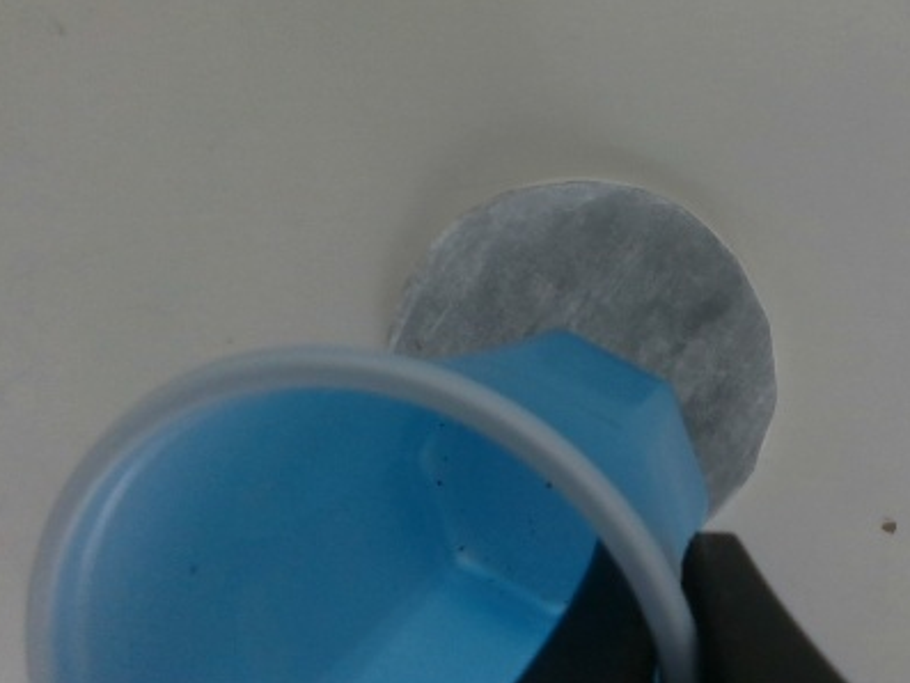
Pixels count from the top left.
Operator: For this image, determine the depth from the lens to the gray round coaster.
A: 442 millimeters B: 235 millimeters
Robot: B
